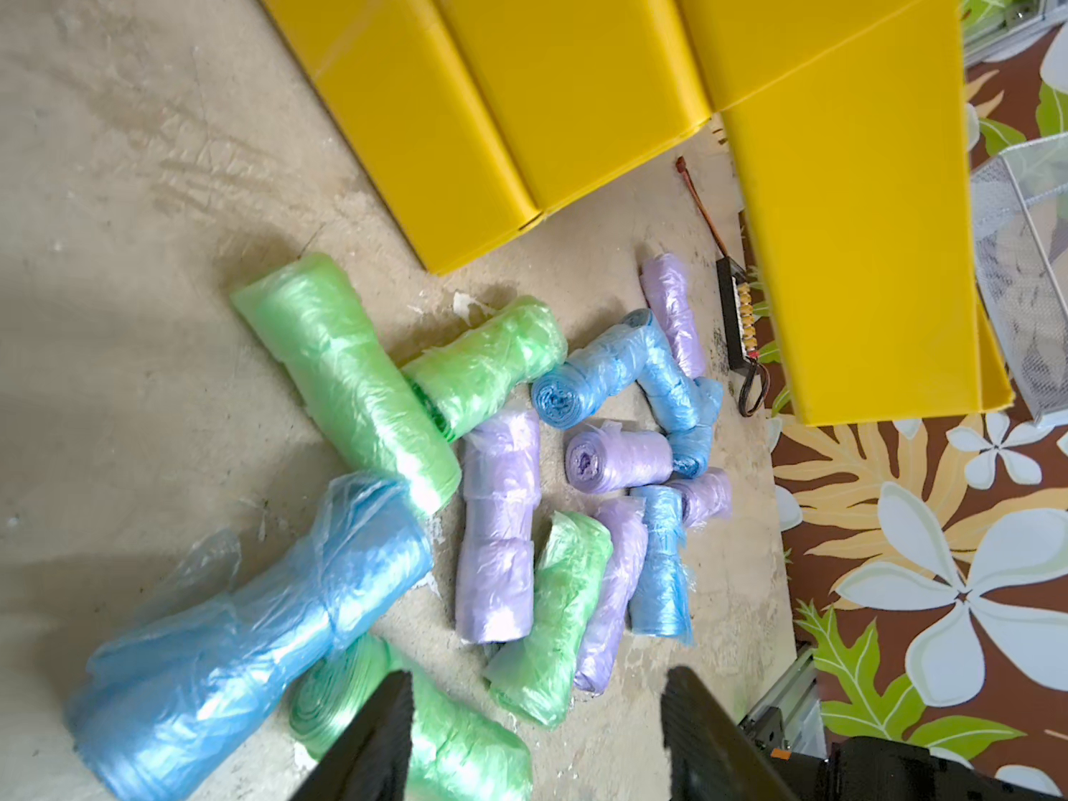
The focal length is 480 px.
<question>What's the lilac roll @ (495, 569)'s width?</question>
<answer>1.2 inches</answer>
<question>Estimate the green roll @ (303, 312)'s real width, not how big it looks in the image.</question>
<answer>1.4 inches</answer>
<question>How far away from the viewer does the lilac roll @ (495, 569) sit?</question>
<answer>8.7 inches</answer>
<question>What's the depth to the green roll @ (303, 312)?</question>
<answer>6.6 inches</answer>
